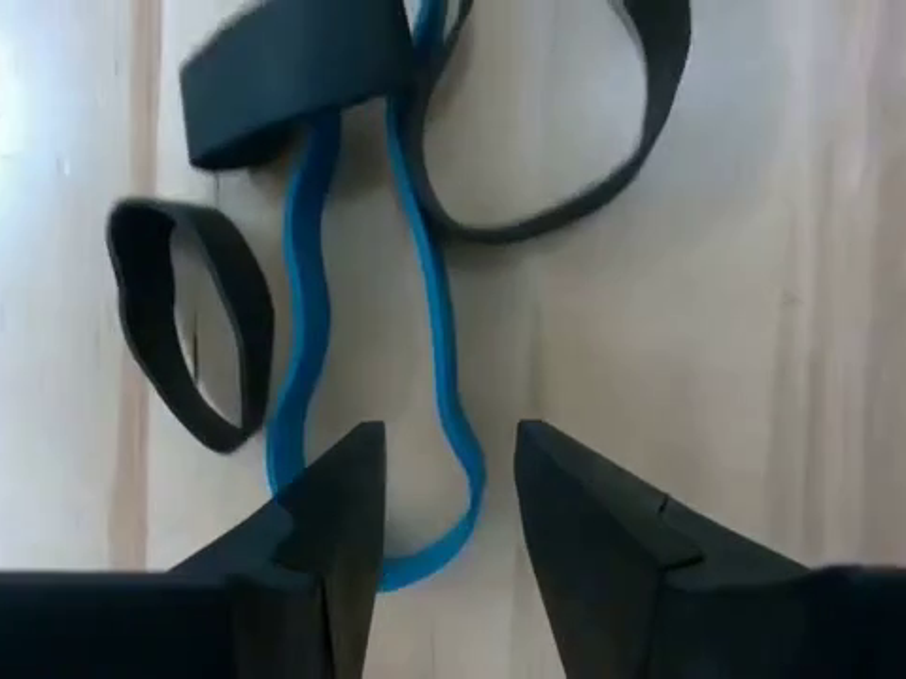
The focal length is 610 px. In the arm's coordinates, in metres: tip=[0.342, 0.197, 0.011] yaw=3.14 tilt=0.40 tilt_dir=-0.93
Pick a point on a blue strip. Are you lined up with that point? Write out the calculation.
Blue strip: pixel (404, 568)
Going straight down, the gripper lands at: (471, 436)
Error right in the image ≈ -0.015 m
Error up in the image ≈ -0.029 m
Image right, in the arm's axes = (cos(yaw), sin(yaw)) = (cos(3.14), sin(3.14)) = (-1.000, 0.002)
Image up, in the arm's axes = (-sin(yaw), cos(yaw)) = (-0.002, -1.000)
Move = error right × image right + error up × image up = -0.015 × (-1.000, 0.002) + (-0.029) × (-0.002, -1.000) = (0.015, 0.029) m
New position = tip + move = (0.342, 0.197) + (0.015, 0.029) = (0.357, 0.226) m
Length of the move = √(0.015² + 0.029²) = 0.033 m
Lined up (within 0.02 m)? 0.033 ≥ 0.02, so no
